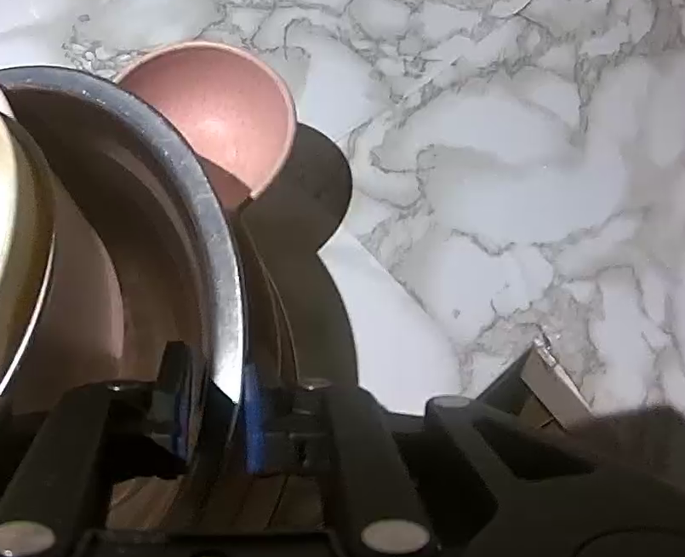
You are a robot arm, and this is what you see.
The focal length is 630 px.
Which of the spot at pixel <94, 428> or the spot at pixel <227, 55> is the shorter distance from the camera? The spot at pixel <94, 428>
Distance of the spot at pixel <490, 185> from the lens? Approximately 25.9cm
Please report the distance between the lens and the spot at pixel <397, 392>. Approximately 22.9cm
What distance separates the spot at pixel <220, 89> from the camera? Approximately 21.1cm
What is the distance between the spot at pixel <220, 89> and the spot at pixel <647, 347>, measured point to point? Approximately 18.7cm
